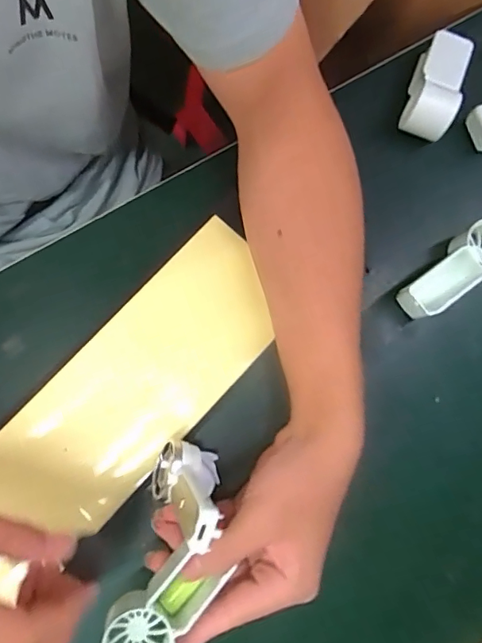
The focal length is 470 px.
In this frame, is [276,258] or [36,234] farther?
[36,234]

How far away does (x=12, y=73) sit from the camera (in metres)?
0.256

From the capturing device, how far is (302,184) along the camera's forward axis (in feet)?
1.030

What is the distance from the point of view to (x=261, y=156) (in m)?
0.318

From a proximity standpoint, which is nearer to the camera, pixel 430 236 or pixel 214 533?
pixel 214 533

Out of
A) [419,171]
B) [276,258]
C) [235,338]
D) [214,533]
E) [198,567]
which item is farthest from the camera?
[419,171]

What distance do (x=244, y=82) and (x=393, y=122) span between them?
0.529ft

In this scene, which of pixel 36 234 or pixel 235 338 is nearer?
pixel 235 338

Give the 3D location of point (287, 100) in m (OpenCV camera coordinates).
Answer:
(0.031, -0.148, 0.306)

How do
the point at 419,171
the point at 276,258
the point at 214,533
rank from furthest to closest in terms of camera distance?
the point at 419,171, the point at 276,258, the point at 214,533

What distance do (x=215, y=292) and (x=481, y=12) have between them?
0.353 m

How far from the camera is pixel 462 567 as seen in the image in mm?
352

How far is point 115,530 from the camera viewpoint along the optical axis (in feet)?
1.110

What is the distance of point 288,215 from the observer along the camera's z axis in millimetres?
317

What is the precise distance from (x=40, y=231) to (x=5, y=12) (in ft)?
0.760

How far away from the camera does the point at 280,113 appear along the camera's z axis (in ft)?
1.010

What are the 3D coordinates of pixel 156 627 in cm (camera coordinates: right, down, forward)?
(-5.3, 18.6, 29.8)

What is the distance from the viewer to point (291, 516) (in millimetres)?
272

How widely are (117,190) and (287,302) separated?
0.264 metres

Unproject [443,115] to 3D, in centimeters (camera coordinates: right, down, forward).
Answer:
(15.3, -15.7, 36.0)

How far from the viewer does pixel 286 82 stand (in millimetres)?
304

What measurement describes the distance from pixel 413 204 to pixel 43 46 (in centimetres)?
30.4

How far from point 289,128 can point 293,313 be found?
0.406 ft
